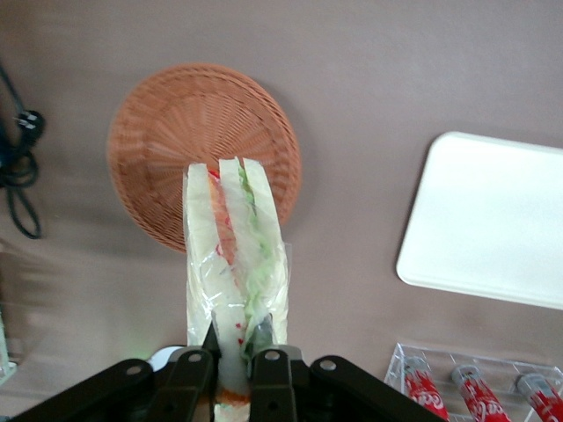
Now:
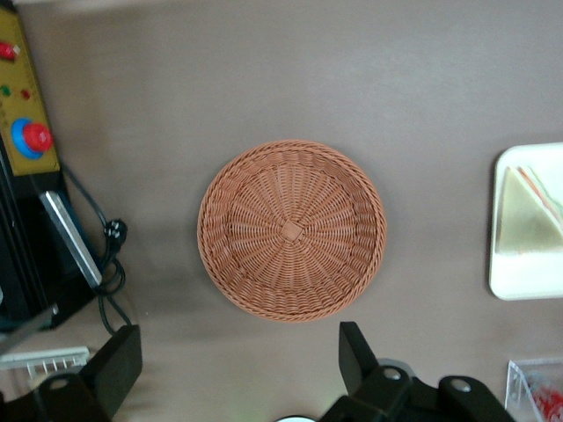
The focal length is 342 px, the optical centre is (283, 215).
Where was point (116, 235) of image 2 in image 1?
[29, 126]
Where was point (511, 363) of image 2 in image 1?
[398, 345]
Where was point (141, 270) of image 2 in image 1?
[55, 170]
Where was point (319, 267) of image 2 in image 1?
hidden
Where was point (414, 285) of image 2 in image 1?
[324, 249]
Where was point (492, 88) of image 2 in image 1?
[446, 64]
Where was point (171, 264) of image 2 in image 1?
[86, 171]
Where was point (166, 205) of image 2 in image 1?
[89, 108]
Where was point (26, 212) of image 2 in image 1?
out of view
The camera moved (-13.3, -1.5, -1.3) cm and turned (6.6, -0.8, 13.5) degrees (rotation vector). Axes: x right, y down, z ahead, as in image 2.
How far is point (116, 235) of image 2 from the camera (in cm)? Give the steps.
Match in image 1: (29, 126)
Lens distortion: small
Without the rotation = (29, 126) rotated by (-6.6, 0.8, -13.5) degrees = (31, 227)
Shift in x = 31 − 116 = -85 px
Pixels from centre = 31 − 283 = -252 px
Depth = (focal length × move right − pixels from centre × move ahead) / shift = (342 × (-13.3) − (-252) × (-1.3)) / (-85) = (-4548.6 − 327.6) / (-85) = -4876.2 / (-85) = 57.4 cm
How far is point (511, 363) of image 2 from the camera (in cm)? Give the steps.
Match in image 1: (398, 345)
Lens distortion: small
Without the rotation = (398, 345) rotated by (-6.6, 0.8, -13.5) degrees = (442, 359)
Shift in x = 442 − 511 = -69 px
Pixels from centre = 442 − 283 = 159 px
Depth = (focal length × move right − pixels from centre × move ahead) / shift = (342 × (-13.3) − 159 × (-1.3)) / (-69) = (-4548.6 − (-206.7)) / (-69) = -4341.9 / (-69) = 62.9 cm
